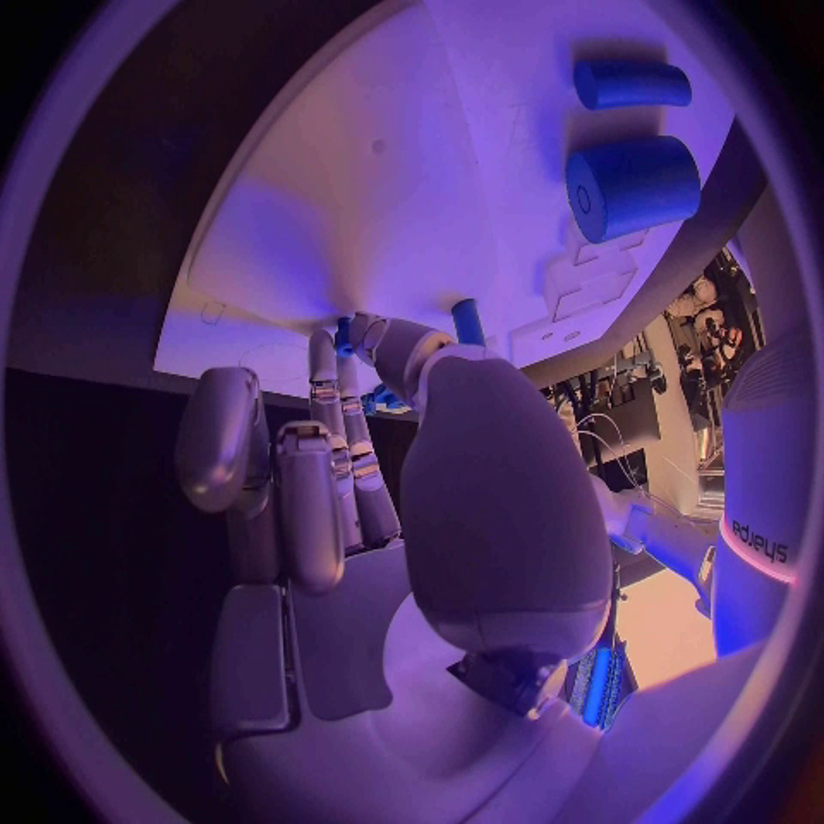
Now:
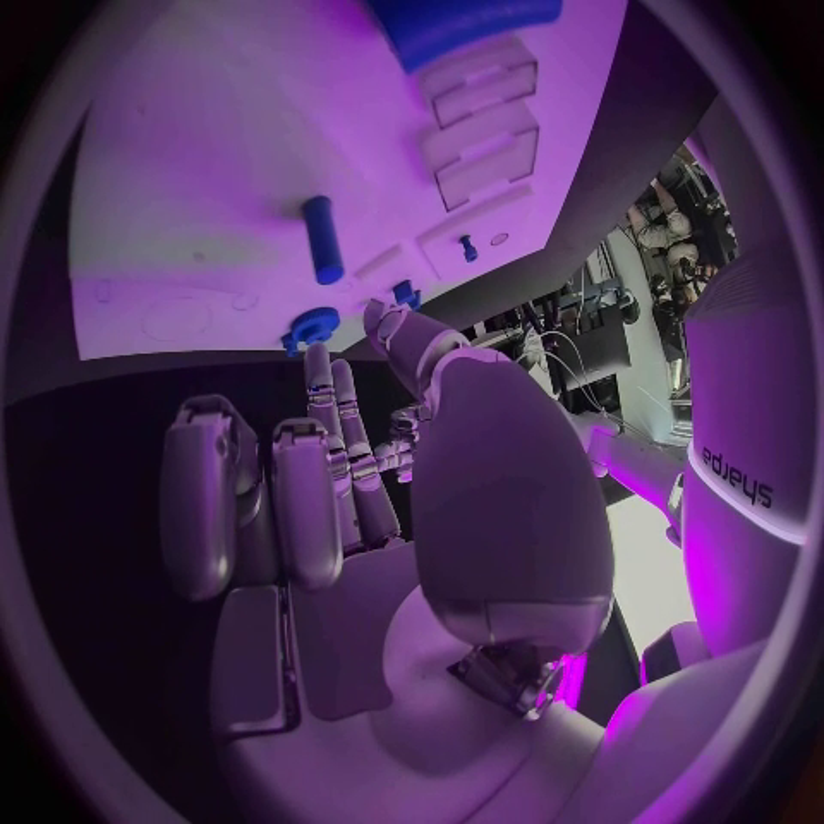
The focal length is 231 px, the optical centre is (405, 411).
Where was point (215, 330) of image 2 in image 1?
[305, 379]
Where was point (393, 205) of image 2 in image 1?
[508, 307]
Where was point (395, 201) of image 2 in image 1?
[511, 304]
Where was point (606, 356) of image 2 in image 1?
[637, 429]
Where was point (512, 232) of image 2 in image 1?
[583, 330]
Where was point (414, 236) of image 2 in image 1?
[508, 330]
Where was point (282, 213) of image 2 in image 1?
[426, 299]
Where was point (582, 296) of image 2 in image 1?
[615, 369]
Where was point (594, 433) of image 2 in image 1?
[632, 510]
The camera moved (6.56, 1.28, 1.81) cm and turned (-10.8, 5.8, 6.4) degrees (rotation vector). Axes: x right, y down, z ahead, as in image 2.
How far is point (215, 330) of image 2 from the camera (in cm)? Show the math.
Same point in image 1: (305, 379)
Lens distortion: too large to triangulate
Estimated depth ≈ 18.0 cm
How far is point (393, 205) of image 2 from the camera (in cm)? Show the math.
Same point in image 1: (508, 307)
Lens distortion: too large to triangulate
Estimated depth ≈ 14.2 cm
